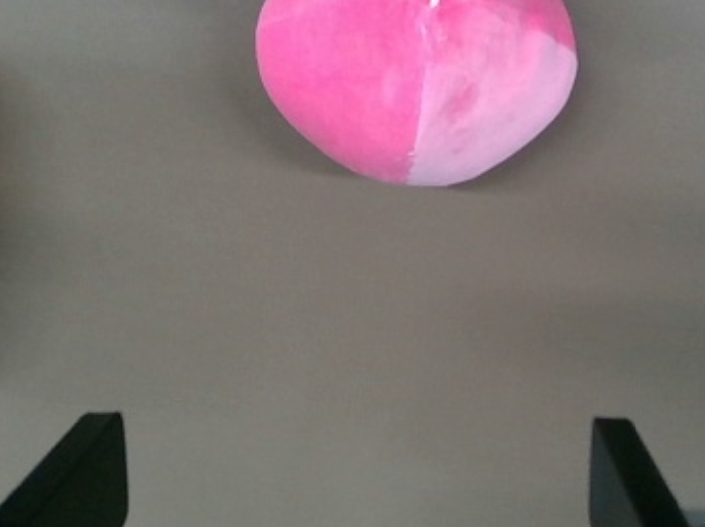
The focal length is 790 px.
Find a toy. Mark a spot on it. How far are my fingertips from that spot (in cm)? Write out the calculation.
Where the fingertips would meet: at (367, 438), depth ≈ 16.4 cm
Toy: at (419, 62), depth ≈ 39.2 cm
Ahead = object depth − fingertip depth = 39.2 − 16.4 = 22.8 cm
Right of the fingertips ≈ 1.1 cm
Down from the fingertips ≈ -10.3 cm
Straight-line distance = √(ahead² + right² + down²) = √(22.8² + 1.1² + (-10.3)²) = 25.0 cm
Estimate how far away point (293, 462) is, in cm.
59.8
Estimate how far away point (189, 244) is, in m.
0.56
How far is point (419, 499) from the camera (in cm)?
60.3
